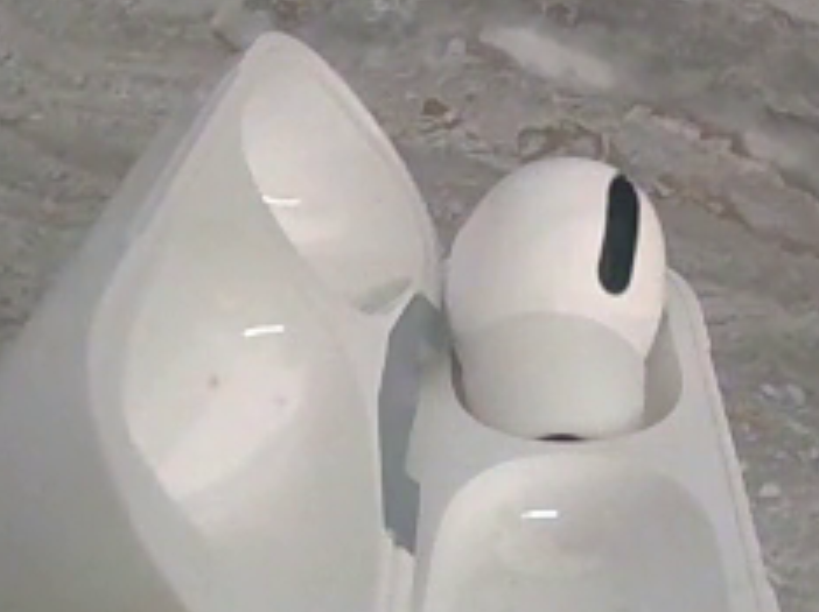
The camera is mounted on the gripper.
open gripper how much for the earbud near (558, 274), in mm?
Around 13 millimetres.
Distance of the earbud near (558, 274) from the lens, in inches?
Around 3.2 inches.
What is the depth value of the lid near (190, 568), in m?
Around 0.059 metres.
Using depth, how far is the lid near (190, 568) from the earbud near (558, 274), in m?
Around 0.029 metres.
